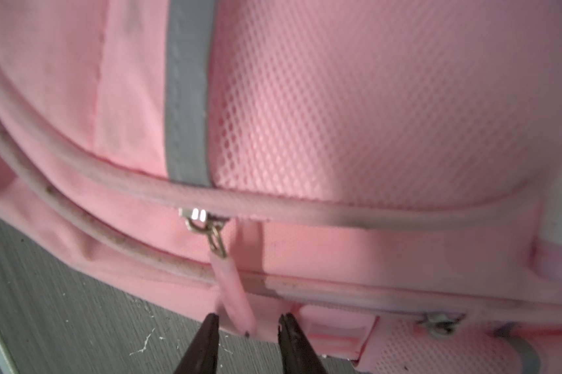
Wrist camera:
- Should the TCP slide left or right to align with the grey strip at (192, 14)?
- left
